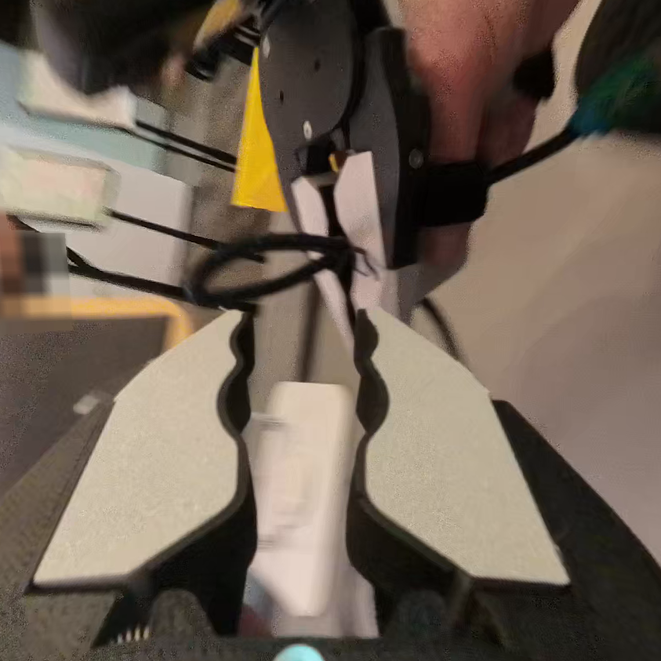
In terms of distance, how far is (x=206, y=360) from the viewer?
10.1cm

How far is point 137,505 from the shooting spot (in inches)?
2.69

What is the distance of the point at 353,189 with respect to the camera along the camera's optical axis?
0.566 feet

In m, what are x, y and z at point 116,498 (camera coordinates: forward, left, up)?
(0.069, 0.034, -0.026)

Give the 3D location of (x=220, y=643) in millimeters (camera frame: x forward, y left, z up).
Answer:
(49, 13, -35)

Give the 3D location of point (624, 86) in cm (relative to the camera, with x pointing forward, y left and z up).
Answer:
(25.6, -14.8, 12.4)

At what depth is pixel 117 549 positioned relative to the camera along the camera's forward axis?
0.203 ft

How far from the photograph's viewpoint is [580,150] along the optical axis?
1.002 ft

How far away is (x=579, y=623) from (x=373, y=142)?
0.140 metres

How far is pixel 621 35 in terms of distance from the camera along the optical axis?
0.275 metres

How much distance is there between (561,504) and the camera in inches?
2.87

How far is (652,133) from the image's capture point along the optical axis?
0.868 ft

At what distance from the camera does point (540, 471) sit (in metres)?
0.079
